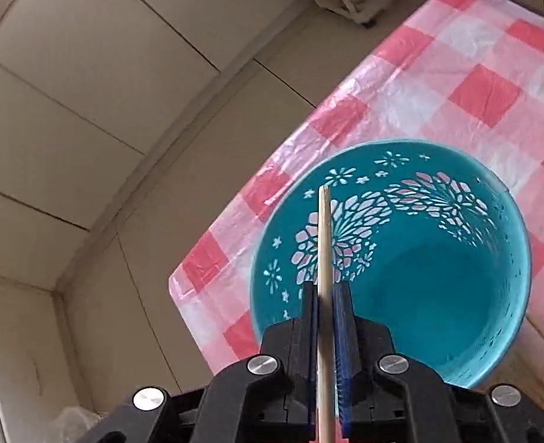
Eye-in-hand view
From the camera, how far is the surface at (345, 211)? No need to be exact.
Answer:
22 centimeters
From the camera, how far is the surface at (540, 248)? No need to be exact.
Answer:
24 centimeters
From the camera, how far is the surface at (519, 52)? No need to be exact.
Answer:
28 centimeters
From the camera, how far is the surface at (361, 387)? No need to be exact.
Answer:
8 centimeters
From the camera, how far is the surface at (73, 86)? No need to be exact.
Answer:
88 centimeters
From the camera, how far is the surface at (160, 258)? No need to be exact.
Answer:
111 centimeters
